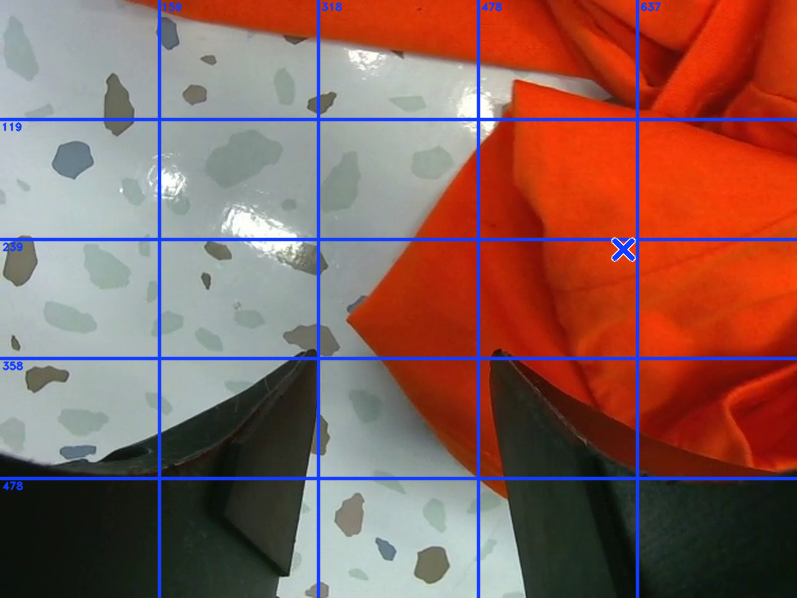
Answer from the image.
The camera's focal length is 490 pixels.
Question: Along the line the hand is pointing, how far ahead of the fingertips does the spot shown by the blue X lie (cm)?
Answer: 1.3 cm

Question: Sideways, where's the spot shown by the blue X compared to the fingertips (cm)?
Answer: right 5.9 cm

